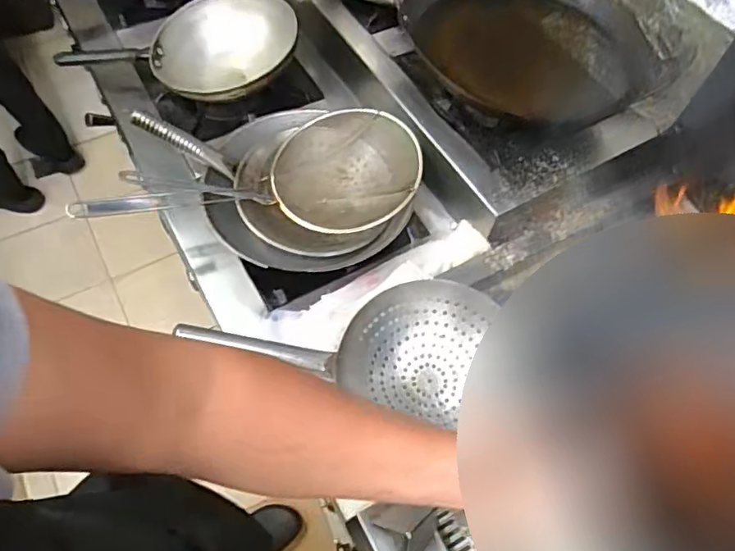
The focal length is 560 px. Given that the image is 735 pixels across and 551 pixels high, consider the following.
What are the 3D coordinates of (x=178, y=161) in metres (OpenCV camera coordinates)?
(-0.332, -0.201, 0.977)

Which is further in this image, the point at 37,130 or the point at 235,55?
the point at 37,130

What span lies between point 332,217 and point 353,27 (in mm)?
411

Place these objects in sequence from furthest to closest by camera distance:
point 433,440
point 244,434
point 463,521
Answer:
point 463,521 → point 433,440 → point 244,434

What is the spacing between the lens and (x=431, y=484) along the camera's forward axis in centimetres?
43.5

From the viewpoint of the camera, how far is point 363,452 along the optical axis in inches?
16.27

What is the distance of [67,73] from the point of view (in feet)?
6.322

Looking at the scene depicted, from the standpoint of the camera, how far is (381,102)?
38.30 inches

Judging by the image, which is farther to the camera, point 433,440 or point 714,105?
point 714,105

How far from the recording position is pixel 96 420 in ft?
0.991

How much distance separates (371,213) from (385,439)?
47.7 centimetres

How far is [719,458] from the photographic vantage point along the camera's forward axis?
0.775 m

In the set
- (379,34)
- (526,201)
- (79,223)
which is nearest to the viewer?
(526,201)

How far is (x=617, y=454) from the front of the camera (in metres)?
0.855

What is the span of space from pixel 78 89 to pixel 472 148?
5.420 ft

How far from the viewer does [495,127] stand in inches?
35.19

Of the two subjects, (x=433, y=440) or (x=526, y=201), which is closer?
(x=433, y=440)

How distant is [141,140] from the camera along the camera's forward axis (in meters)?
0.995

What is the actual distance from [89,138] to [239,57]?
3.282 feet

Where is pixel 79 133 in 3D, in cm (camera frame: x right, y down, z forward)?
(-94.8, -46.8, 183.2)

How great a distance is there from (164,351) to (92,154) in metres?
1.704

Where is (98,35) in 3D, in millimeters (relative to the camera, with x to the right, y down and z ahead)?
(-560, -499, 1159)

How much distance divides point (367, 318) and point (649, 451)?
47.0 centimetres
